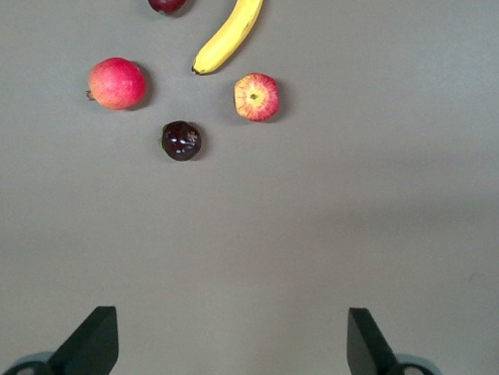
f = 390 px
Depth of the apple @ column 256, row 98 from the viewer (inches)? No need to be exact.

22 inches

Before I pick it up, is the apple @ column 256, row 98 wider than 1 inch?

yes

